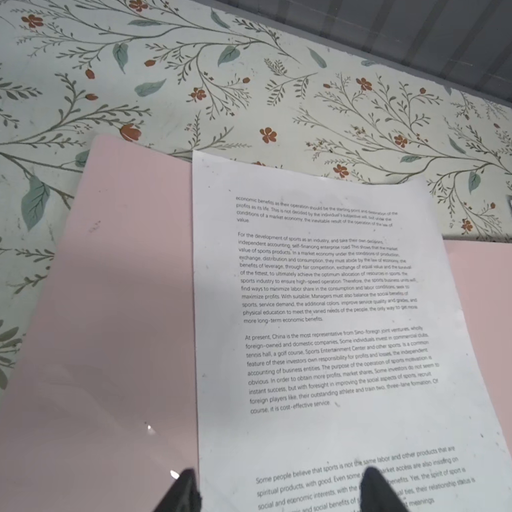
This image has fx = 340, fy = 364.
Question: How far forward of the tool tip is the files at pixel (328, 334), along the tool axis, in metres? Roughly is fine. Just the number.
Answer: 0.15

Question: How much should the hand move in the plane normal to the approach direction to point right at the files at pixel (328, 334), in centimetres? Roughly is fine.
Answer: right: 4, down: 5

